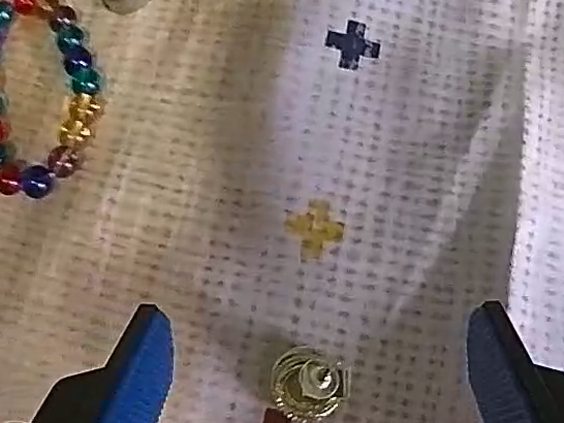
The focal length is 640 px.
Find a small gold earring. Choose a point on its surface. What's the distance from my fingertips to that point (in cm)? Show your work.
Where the fingertips would meet: pixel (334, 343), depth ≈ 12.9 cm
Small gold earring: pixel (309, 383), depth ≈ 15.2 cm
Ahead = object depth − fingertip depth = 15.2 − 12.9 = 2.3 cm
Right of the fingertips ≈ -0.6 cm
Down from the fingertips ≈ 1.7 cm
Straight-line distance = √(ahead² + right² + down²) = √(2.3² + (-0.6)² + 1.7²) = 2.9 cm
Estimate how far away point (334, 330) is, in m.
0.157
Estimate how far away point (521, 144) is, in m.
0.174
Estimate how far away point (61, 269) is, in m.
0.163
